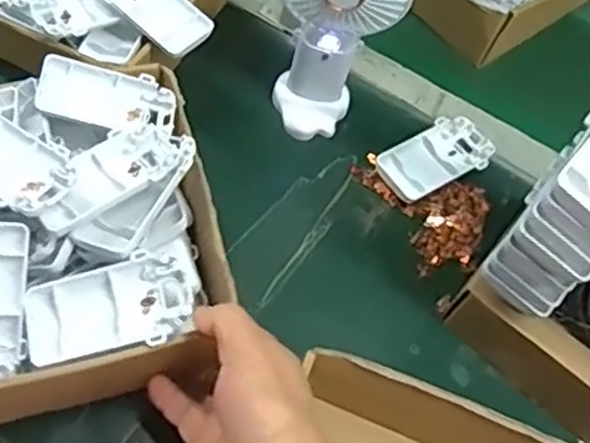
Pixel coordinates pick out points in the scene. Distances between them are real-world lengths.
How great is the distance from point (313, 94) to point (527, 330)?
227 mm

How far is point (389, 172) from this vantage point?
0.57 meters

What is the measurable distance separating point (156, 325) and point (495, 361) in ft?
0.79

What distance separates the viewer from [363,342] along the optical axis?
51.6cm

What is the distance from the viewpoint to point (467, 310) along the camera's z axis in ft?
1.68

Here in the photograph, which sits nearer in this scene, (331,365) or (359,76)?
(331,365)

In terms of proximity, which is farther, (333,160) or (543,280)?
(333,160)

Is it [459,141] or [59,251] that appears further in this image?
[459,141]

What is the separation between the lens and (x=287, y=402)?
0.34 metres

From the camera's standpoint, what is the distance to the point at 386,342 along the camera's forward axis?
51.7 cm

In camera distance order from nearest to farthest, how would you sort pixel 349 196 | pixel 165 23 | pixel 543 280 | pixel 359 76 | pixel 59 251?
1. pixel 59 251
2. pixel 543 280
3. pixel 165 23
4. pixel 349 196
5. pixel 359 76

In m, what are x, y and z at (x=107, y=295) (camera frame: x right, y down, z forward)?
(-0.108, 0.042, 0.408)

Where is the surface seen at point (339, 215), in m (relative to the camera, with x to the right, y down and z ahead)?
(0.033, -0.006, 0.559)

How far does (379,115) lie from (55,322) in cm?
32.9

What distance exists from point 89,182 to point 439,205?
0.28m

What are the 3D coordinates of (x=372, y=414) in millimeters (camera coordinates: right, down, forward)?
(43, 110, 439)

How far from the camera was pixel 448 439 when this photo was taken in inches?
17.41

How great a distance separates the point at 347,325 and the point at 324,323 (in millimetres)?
16

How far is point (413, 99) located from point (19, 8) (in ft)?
1.11

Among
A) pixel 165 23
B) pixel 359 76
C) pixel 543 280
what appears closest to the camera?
pixel 543 280

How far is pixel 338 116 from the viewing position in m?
0.60

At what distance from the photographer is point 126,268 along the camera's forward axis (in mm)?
411

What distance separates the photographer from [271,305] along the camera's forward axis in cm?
51.5
